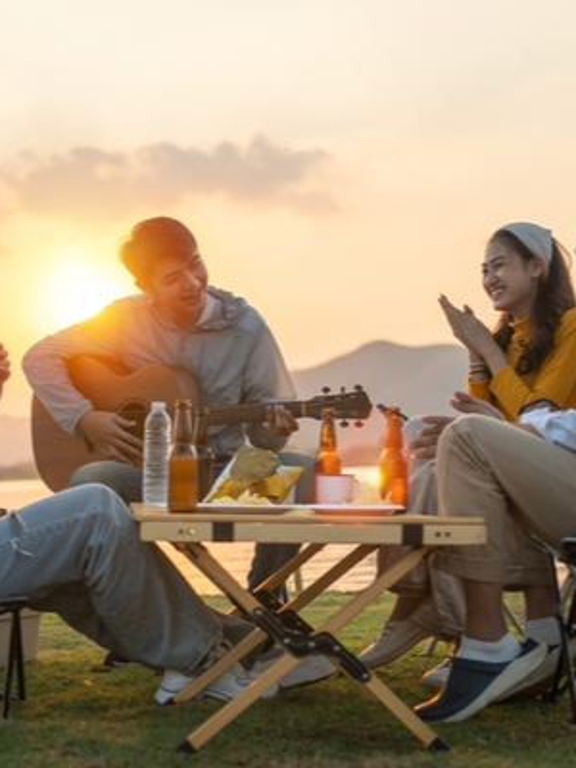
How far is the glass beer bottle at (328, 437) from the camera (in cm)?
343.2
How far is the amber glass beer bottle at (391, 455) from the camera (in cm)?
329.7
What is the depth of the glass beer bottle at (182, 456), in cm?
293.0
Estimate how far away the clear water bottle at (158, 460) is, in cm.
337.9
